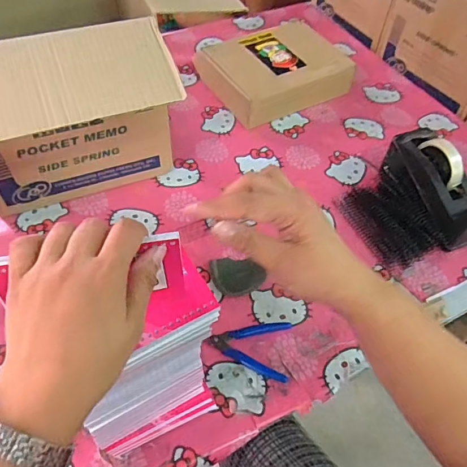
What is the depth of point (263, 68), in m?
0.893
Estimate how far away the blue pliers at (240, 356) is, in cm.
61.0
